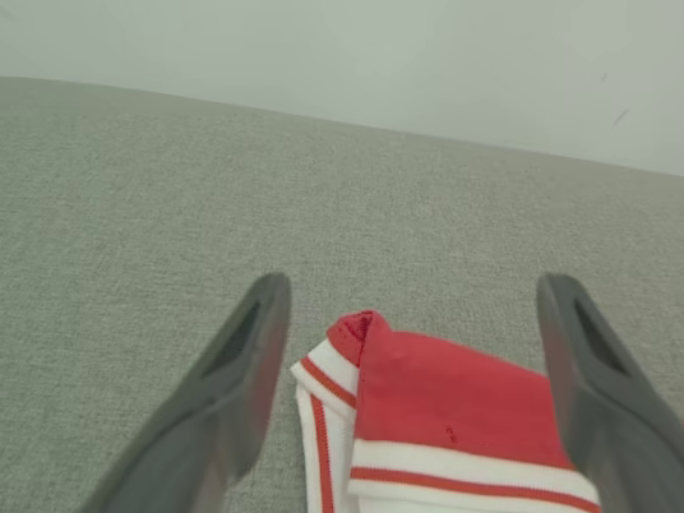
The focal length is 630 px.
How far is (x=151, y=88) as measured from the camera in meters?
0.57

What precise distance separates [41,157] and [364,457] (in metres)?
0.25

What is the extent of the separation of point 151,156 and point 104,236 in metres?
0.08

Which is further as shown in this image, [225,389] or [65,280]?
[65,280]

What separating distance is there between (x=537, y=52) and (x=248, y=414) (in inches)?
21.60

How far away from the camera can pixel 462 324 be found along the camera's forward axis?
0.842 ft

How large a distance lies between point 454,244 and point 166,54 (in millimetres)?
367

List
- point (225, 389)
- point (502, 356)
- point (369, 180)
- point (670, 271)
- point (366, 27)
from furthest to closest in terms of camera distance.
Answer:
point (366, 27) → point (369, 180) → point (670, 271) → point (502, 356) → point (225, 389)

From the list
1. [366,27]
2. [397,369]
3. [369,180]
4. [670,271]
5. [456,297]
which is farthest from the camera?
[366,27]

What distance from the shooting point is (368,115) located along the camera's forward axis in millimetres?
582

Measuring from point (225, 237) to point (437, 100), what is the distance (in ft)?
1.14

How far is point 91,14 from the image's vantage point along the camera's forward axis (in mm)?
539

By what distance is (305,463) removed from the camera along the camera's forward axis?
20.0cm

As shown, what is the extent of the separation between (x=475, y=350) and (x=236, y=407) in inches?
6.20

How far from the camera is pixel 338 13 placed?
1.758 ft

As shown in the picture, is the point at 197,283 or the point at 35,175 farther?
the point at 35,175

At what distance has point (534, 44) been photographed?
547 mm

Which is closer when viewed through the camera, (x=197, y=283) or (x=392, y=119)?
(x=197, y=283)

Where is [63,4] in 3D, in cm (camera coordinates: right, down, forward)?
(-23.1, -21.1, 53.6)

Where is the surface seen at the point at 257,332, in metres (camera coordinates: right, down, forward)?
(-0.012, 0.011, 0.091)

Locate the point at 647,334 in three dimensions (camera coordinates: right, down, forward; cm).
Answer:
(13.8, 3.5, 26.4)

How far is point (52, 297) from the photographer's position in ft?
0.82

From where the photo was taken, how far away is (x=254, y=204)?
0.32m
